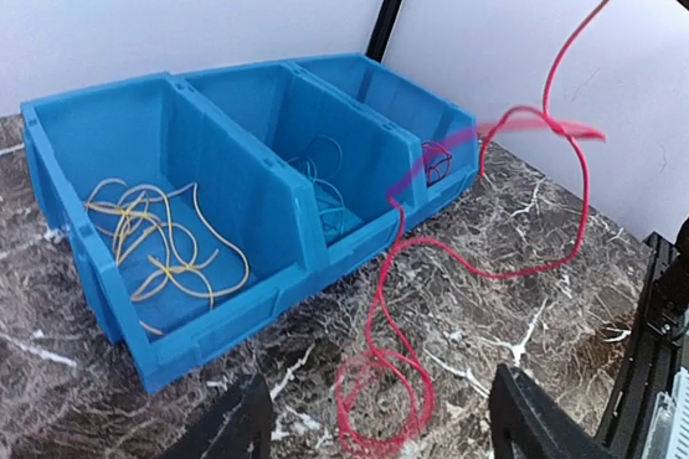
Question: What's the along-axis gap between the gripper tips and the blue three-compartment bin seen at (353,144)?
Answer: 35.5 cm

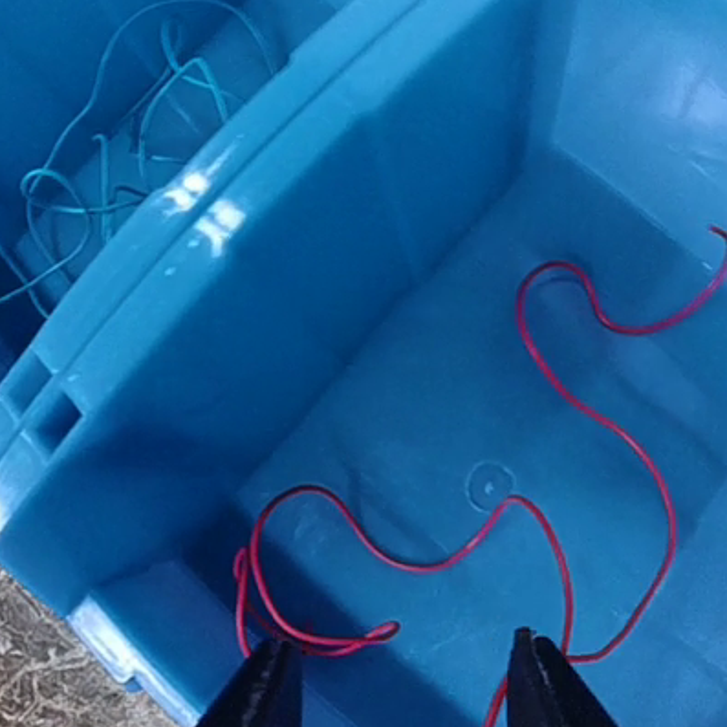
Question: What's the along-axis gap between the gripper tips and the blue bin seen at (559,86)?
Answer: 14.1 cm

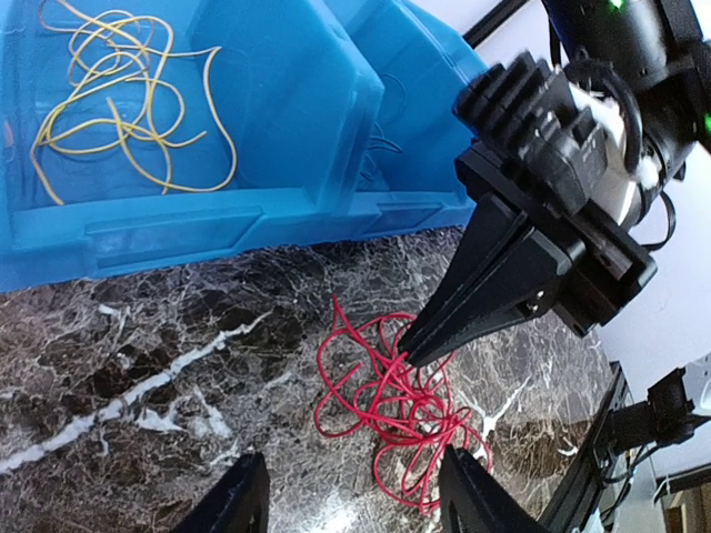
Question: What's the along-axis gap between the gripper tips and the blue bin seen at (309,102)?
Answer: 12.2 cm

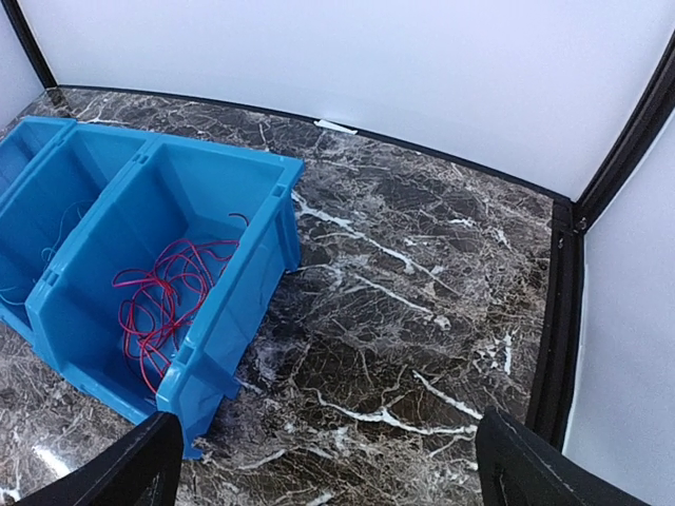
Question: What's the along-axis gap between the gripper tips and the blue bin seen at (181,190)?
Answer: 28.7 cm

